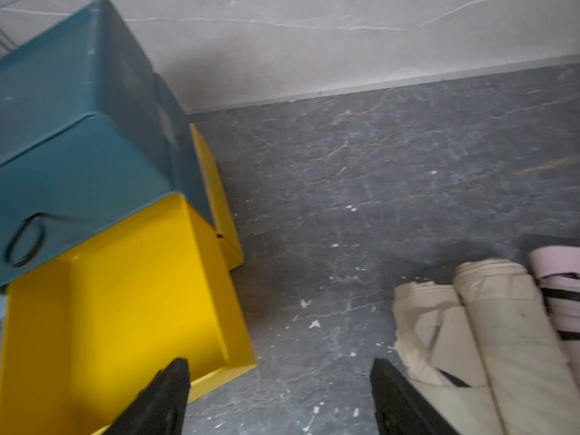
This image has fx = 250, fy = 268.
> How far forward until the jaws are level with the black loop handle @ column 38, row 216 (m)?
0.103 m
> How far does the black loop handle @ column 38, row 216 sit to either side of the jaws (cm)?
Left by 18.4 cm
